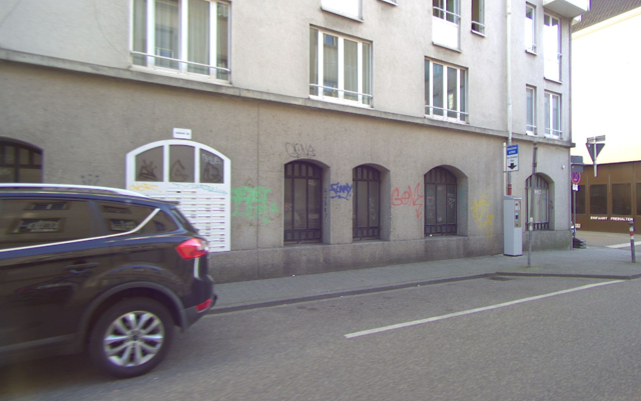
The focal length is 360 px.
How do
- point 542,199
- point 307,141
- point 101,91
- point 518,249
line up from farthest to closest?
point 542,199, point 518,249, point 307,141, point 101,91

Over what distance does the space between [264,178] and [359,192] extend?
371 centimetres

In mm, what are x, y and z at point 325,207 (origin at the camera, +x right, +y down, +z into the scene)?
(115, 136, 7987)

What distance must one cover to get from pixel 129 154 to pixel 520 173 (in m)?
11.1

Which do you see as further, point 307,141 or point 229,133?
point 307,141

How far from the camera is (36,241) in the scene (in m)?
3.07

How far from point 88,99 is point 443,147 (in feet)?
26.5

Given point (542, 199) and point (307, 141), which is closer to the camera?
point (307, 141)

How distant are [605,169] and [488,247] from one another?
1738cm

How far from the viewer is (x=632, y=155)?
20.4 m

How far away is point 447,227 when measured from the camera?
1039 cm

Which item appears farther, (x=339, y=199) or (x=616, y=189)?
(x=616, y=189)

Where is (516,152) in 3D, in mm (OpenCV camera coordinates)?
(5506, -1294, 9995)

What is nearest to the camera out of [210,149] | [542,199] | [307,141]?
[210,149]

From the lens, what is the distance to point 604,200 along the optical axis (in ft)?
72.4

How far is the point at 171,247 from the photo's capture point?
351 cm

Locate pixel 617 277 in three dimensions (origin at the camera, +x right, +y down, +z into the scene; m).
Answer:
(6.35, 1.58, 7.62)

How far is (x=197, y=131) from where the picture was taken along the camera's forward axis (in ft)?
21.7

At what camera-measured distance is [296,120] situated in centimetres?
763

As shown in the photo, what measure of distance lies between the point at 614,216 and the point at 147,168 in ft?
85.3

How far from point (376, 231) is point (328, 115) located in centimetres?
304

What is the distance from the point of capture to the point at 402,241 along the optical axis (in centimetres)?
898

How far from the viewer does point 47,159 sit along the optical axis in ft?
18.2
